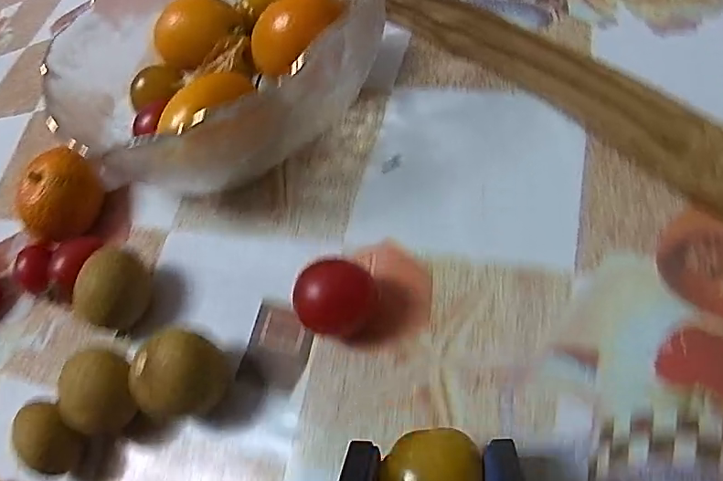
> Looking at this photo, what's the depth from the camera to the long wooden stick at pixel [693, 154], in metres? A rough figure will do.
Approx. 0.14 metres
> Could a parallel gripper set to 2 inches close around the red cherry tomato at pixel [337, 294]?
Yes
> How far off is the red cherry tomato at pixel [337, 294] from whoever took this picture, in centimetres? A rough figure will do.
Approx. 14 centimetres
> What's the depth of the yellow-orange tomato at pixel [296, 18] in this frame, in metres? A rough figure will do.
Approx. 0.16 metres
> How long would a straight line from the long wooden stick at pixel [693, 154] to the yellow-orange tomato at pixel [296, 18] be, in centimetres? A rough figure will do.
Approx. 13 centimetres
